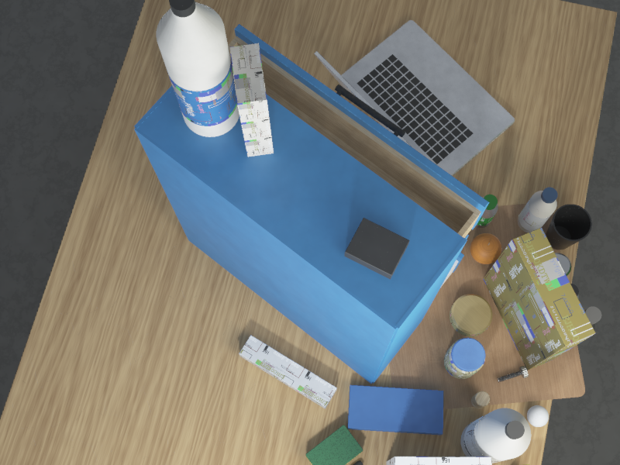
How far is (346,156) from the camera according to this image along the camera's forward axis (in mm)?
1328

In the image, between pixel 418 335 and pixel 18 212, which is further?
pixel 18 212

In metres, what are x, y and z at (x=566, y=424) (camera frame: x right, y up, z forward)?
(0.756, -0.564, 2.600)

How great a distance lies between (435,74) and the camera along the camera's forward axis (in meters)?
2.01

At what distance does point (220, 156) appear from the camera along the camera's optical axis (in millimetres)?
1329

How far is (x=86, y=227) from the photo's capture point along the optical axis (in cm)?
192.1

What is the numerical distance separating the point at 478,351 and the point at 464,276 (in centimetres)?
20.5

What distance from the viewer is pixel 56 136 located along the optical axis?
2885mm

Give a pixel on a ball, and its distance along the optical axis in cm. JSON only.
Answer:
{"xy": [537, 416], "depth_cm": 175.3}

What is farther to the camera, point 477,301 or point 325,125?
point 477,301

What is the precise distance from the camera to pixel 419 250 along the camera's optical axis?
4.210 feet

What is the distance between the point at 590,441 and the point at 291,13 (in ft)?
4.95

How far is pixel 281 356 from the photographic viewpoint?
5.898 ft

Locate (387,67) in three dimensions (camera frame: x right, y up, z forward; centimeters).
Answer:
(17.8, 37.5, 201.5)

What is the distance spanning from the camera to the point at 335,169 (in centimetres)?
132.1

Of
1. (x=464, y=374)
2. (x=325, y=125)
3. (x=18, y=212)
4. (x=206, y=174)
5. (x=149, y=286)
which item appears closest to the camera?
(x=206, y=174)

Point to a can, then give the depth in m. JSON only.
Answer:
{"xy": [470, 315], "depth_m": 1.821}

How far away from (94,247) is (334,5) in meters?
0.79

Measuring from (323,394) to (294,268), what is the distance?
479mm
